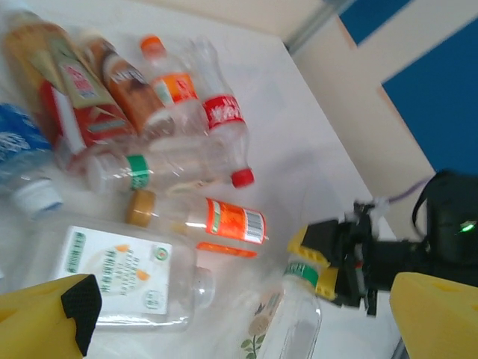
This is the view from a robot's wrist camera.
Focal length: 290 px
What's the lateral misalignment of the white-labelled bottle located at (123,280) relative to the jaws? (Unit: cm) Answer: 9.5 cm to the left, more or less.
From the fingertips, how far forward (along the gripper axis) is the white-labelled bottle located at (123,280)? (Unit: cm) Answer: 10.6 cm forward.
